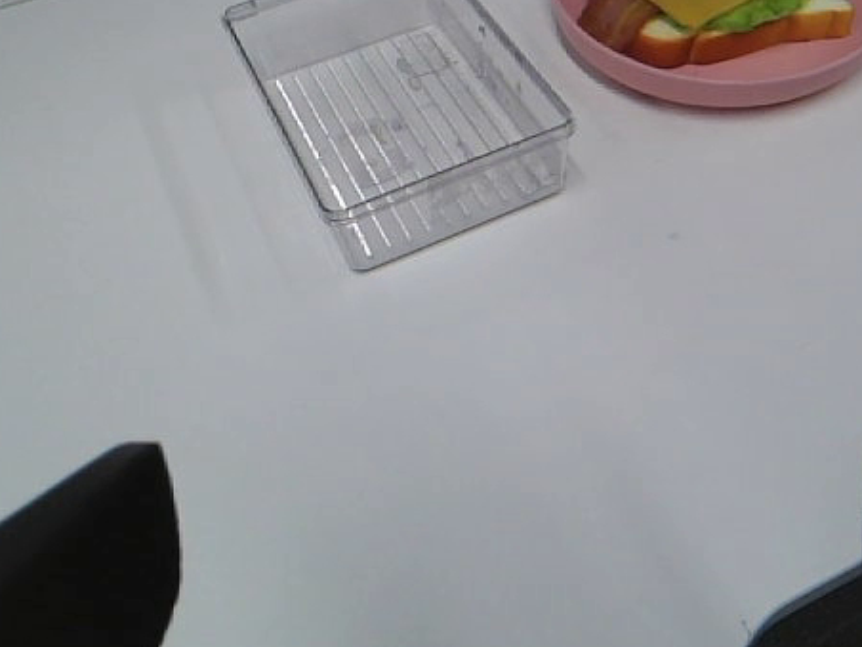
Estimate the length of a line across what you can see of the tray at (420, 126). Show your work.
Physical size ≈ 13.8 cm
Opposite edges: (292, 150), (510, 41)
Size in the image = √((510 - 292)² + (150 - 41)²) = 244 px
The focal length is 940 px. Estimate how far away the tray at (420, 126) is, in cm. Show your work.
Distance from the camera = focal length × physical size / size in the image = 940 × 13.8 / 244 = 53.2 cm
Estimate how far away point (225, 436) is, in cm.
41.4
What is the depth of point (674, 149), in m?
0.516
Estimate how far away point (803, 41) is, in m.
0.559
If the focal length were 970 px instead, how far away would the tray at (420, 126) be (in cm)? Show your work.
Distance from the camera = focal length × physical size / size in the image = 970 × 13.8 / 244 = 54.9 cm
